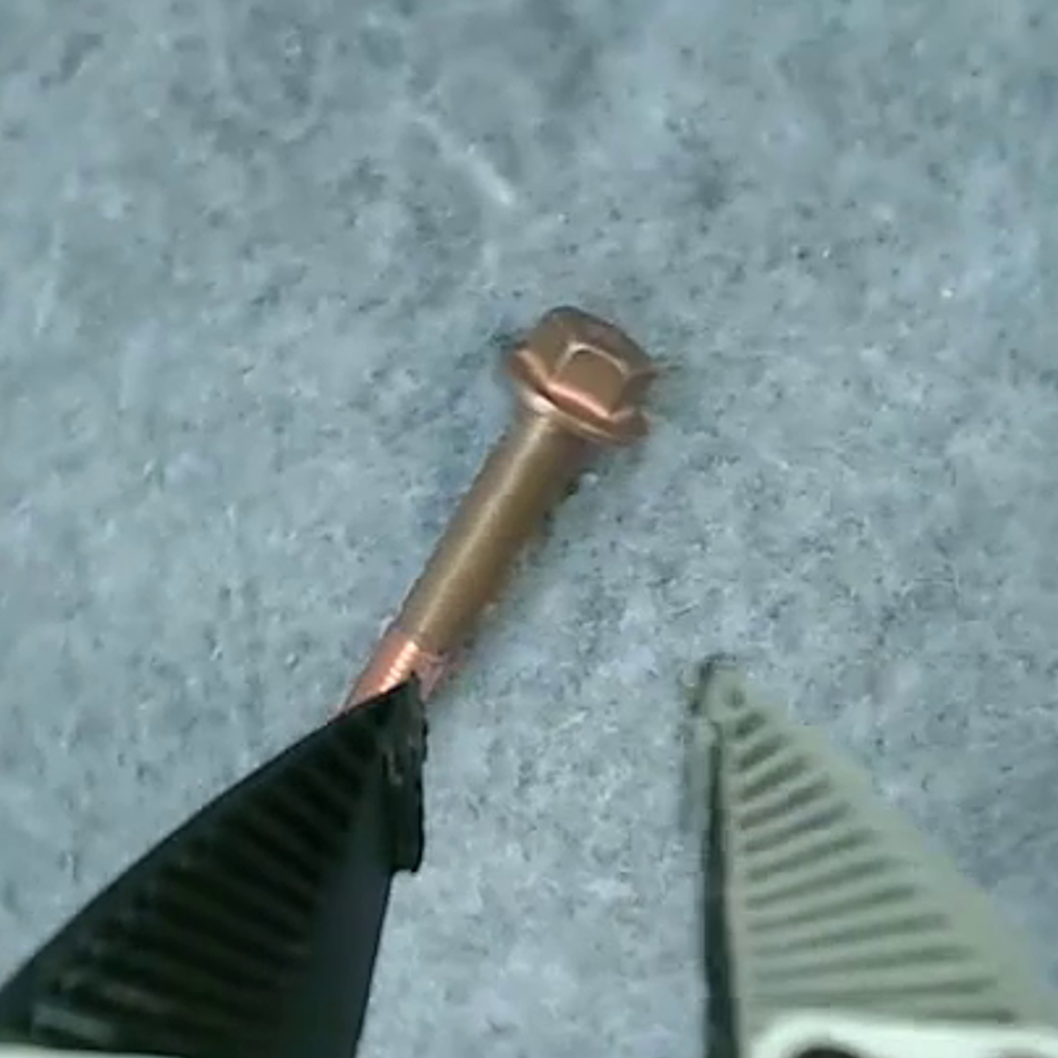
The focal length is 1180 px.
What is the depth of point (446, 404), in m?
0.157
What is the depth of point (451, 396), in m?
0.156
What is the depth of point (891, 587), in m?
0.172
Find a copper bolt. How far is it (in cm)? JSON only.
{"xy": [511, 496], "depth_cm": 15.8}
